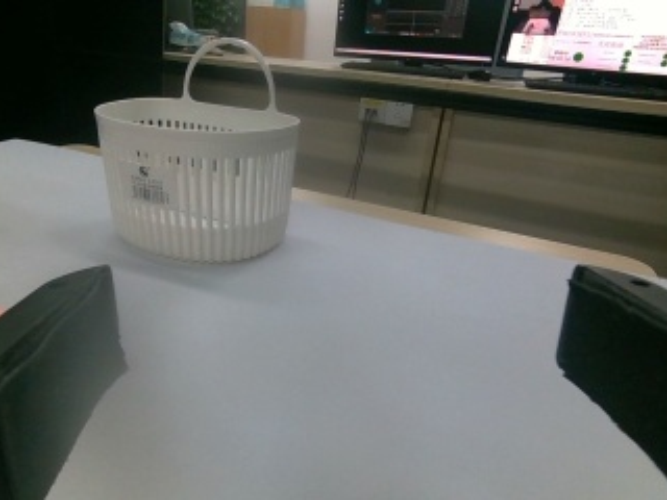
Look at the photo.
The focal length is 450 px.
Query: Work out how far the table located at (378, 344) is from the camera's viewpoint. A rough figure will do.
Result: About 0.27 meters.
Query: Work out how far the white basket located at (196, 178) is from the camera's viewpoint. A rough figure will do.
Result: About 0.30 meters.
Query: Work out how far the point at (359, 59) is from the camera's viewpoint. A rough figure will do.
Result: About 1.83 meters.
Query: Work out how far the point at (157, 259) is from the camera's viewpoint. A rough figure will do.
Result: About 0.33 meters.
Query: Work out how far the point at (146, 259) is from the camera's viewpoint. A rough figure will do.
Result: About 0.33 meters.
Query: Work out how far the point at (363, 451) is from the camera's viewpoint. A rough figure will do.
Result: About 0.20 meters.
